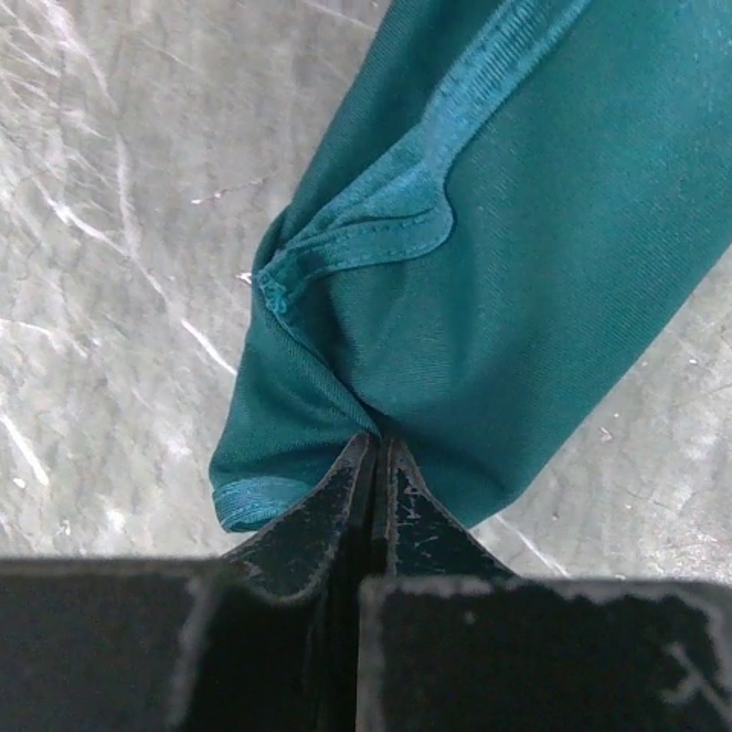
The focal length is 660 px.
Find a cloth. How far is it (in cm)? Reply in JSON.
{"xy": [565, 138], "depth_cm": 11.6}
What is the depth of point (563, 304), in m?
0.12
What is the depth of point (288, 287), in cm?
14.1
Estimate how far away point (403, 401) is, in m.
0.14
